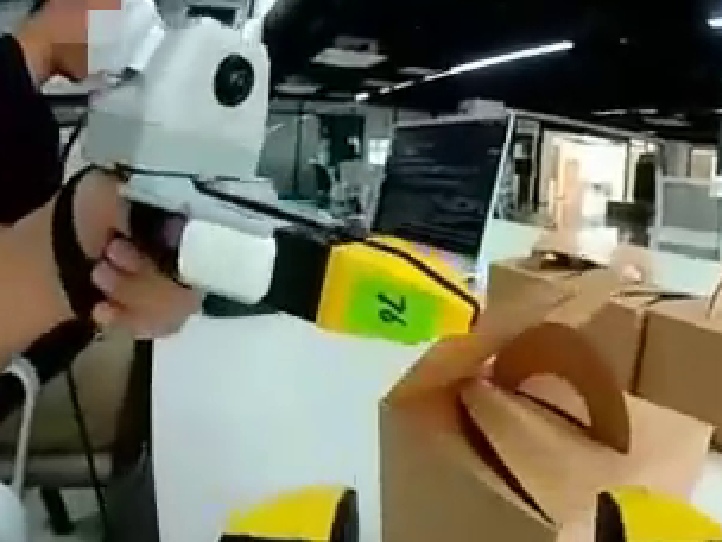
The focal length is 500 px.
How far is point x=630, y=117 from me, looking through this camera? Looks like 4753 mm.
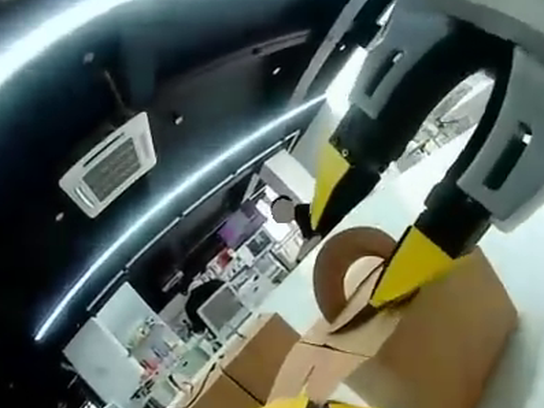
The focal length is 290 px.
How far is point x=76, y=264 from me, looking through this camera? Looks like 3218 mm.
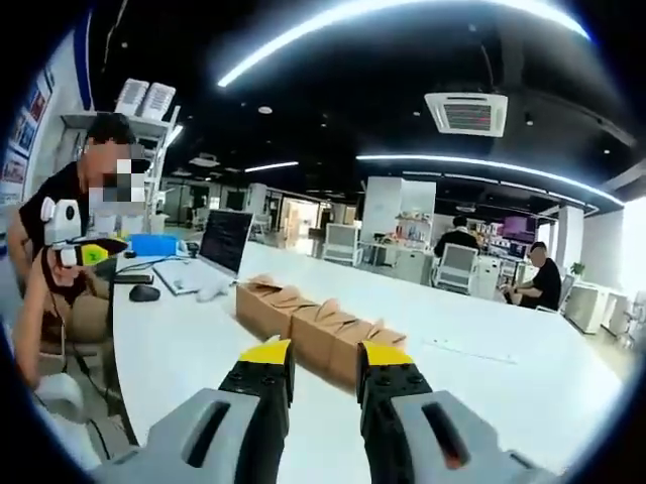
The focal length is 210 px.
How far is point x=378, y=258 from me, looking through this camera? Looks like 4948 mm.
